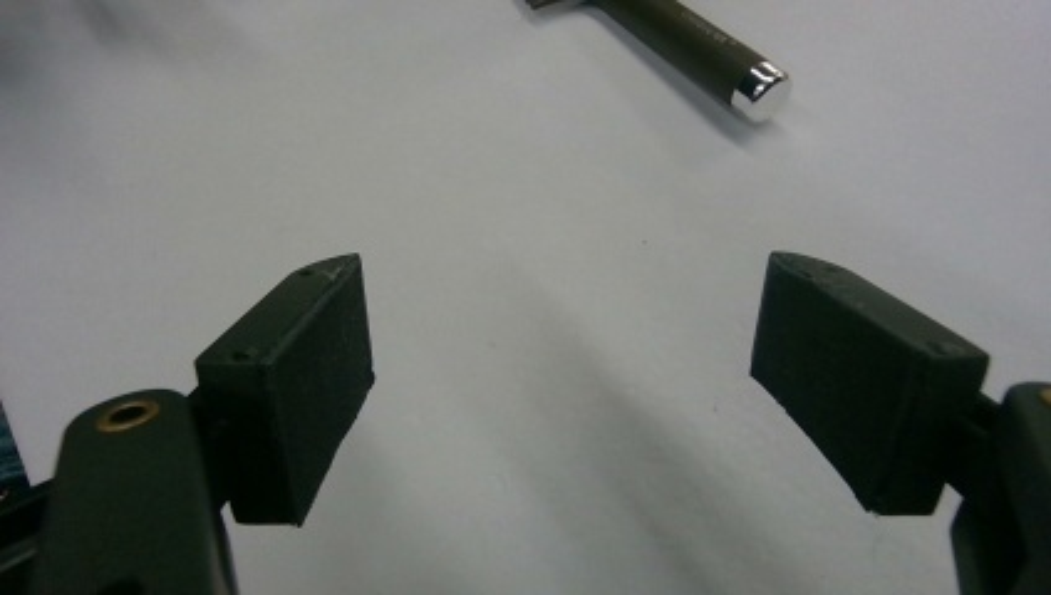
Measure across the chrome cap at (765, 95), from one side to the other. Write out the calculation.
True span ≈ 1.6 cm
Edge pixels: (744, 77), (778, 106)
Span in the image = √((778 − 744)² + (106 − 77)²) = 45 px
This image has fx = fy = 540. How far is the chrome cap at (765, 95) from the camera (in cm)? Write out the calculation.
Distance = focal length × true span ÷ span in the image = 540 × 1.6 ÷ 45 = 19.2 cm
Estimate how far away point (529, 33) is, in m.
0.241
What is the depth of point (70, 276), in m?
0.200
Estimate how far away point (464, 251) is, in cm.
18.3
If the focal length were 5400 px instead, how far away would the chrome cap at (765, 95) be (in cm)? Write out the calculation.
Distance = focal length × true span ÷ span in the image = 5400 × 1.6 ÷ 45 = 192.0 cm
